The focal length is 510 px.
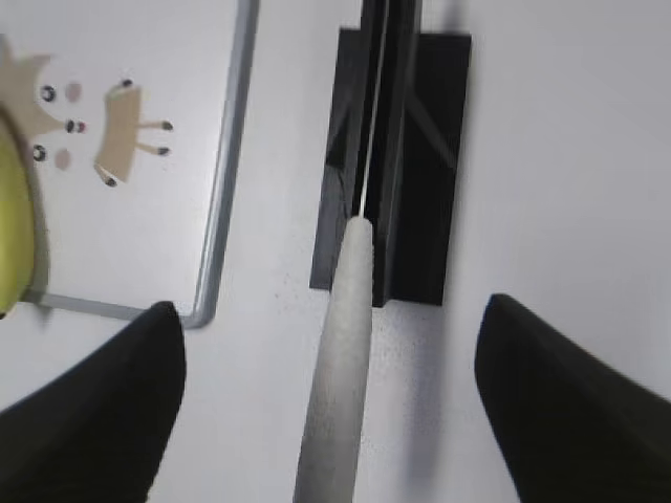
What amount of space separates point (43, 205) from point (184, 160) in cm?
9.5

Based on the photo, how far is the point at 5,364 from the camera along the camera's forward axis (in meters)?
0.329

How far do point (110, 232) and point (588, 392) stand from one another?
30.0 centimetres

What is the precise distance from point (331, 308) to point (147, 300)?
0.188 metres

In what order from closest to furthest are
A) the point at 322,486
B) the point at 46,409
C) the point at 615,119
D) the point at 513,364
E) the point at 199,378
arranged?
the point at 46,409 → the point at 513,364 → the point at 322,486 → the point at 615,119 → the point at 199,378

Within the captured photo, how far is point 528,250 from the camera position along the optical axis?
0.957 feet

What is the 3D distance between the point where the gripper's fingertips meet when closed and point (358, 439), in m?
0.060

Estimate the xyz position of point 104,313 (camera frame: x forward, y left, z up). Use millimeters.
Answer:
(317, 143, -50)

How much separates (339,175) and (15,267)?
0.644ft

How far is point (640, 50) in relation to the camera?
0.288 m

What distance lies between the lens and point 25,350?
32.8 cm

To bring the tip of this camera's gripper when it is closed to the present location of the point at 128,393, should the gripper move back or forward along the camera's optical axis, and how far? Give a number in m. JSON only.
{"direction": "back", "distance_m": 0.030}

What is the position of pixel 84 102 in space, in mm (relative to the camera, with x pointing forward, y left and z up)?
(325, 159, 82)

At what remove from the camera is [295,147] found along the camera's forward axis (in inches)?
12.33

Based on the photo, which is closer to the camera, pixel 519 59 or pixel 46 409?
pixel 46 409

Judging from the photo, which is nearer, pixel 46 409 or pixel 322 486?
pixel 46 409

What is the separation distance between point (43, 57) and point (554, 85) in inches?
12.35

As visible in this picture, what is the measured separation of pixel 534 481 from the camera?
0.094 meters

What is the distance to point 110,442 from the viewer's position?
8.5 cm

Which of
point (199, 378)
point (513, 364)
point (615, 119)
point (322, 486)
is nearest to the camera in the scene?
point (513, 364)

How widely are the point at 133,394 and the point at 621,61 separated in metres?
0.303

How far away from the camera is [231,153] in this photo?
315 mm

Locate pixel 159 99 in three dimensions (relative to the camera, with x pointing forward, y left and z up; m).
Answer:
(0.319, 0.110, 0.082)

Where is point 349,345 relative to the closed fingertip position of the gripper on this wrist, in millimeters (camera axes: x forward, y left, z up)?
(40, -5, -10)

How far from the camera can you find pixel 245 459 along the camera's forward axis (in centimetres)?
30.5

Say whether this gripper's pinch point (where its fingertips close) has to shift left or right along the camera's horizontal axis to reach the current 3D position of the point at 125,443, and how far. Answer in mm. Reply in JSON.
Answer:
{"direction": "left", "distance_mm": 36}

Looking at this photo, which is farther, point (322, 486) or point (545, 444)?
point (322, 486)
